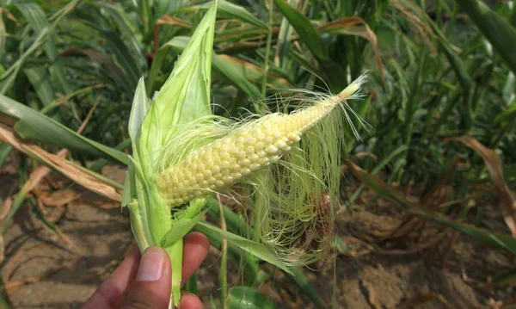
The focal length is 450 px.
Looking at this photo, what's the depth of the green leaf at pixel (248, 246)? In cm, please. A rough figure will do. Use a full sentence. In this image, the depth of the green leaf at pixel (248, 246) is roughly 25 cm.
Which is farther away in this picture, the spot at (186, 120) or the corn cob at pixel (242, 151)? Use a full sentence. For the spot at (186, 120) versus the corn cob at pixel (242, 151), the deeper object is the spot at (186, 120).
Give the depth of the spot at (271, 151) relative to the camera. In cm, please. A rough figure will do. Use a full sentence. The spot at (271, 151) sits 23 cm from the camera.
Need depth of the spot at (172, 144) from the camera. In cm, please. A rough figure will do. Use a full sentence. The scene depth at the spot at (172, 144) is 27 cm.
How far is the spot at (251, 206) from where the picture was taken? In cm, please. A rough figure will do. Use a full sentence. The distance from the camera to the spot at (251, 206) is 29 cm.
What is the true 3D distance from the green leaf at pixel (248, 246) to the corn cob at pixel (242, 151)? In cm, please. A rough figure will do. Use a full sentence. The 3D distance between the green leaf at pixel (248, 246) and the corn cob at pixel (242, 151) comes to 6 cm.
